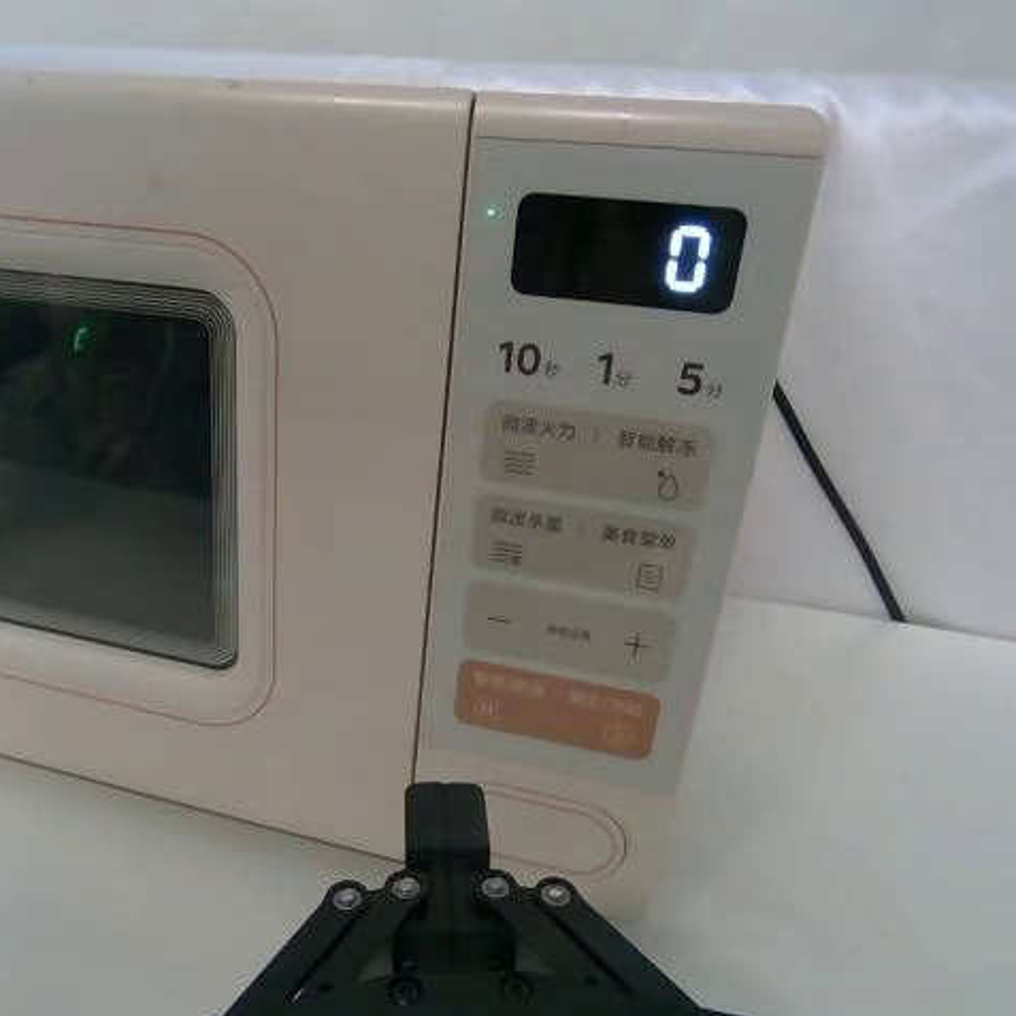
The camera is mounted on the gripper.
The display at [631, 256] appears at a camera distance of 20.0 cm.
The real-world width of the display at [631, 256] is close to 2.4 cm.
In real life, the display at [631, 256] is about 5.3 cm long.
